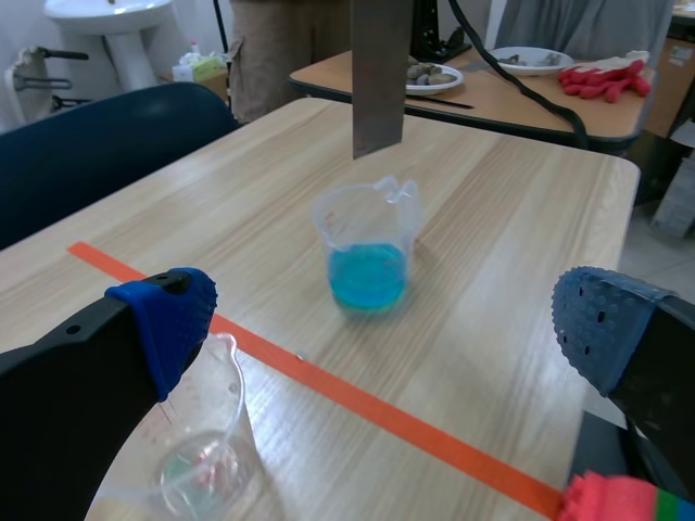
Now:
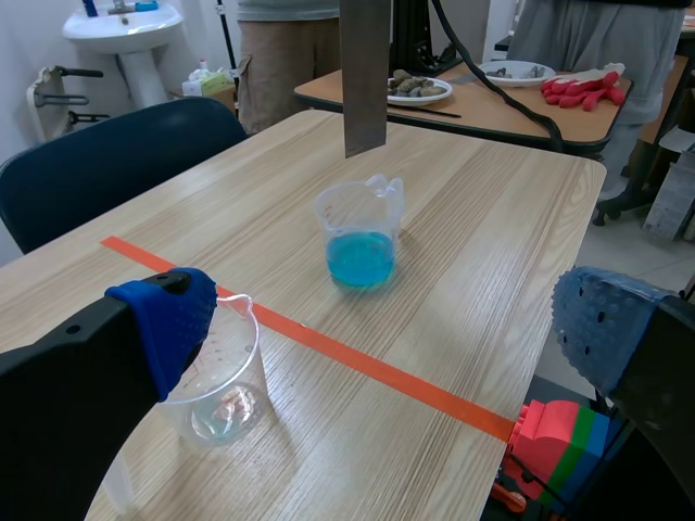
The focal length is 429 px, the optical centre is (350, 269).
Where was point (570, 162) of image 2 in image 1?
[598, 160]
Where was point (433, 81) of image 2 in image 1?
[442, 68]
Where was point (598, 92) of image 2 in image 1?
[622, 82]
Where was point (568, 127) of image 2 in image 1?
[591, 121]
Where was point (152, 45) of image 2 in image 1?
[141, 26]
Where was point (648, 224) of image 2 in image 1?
[657, 221]
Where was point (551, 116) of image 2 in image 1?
[573, 109]
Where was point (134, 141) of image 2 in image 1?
[110, 131]
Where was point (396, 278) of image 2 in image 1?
[409, 298]
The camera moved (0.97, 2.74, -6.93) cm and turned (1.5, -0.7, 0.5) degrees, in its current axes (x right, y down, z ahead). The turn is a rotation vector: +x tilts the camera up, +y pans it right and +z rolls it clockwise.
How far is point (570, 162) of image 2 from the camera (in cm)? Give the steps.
In image 1: (598, 160)
Lens distortion: small
With the camera's turn undone = (598, 160) rotated by (-1.5, 0.7, -0.5) degrees = (603, 169)
Disparity in x = 603 - 570 = 33 px
Pixels from centre = 603 - 350 = 253 px
Depth = (focal length × move right - pixels from centre × move ahead) / disparity = (429 × 0.97 - 253 × (-6.93)) / 33 = (416.13 - (-1753.29)) / 33 = 2169.42 / 33 = 65.7 cm
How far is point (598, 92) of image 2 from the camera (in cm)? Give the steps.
In image 1: (622, 82)
Lens distortion: small
With the camera's turn undone = (622, 82) rotated by (-1.5, 0.7, -0.5) degrees = (625, 91)
Disparity in x = 625 - 598 = 27 px
Pixels from centre = 625 - 350 = 275 px
Depth = (focal length × move right - pixels from centre × move ahead) / disparity = (429 × 0.97 - 275 × (-6.93)) / 27 = (416.13 - (-1905.75)) / 27 = 2321.88 / 27 = 86.0 cm
